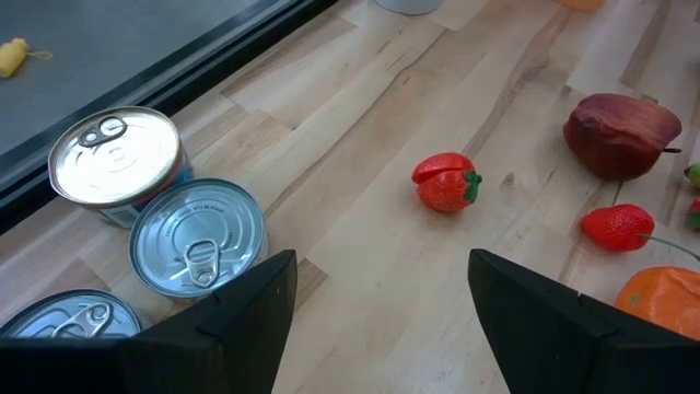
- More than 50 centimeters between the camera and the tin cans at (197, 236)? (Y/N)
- N.
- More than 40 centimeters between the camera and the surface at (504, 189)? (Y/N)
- N.
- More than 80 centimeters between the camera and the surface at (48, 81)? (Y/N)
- Y.
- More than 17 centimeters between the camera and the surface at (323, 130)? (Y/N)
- Y.
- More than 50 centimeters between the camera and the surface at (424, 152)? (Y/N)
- N.
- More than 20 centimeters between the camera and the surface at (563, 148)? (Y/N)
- Y.
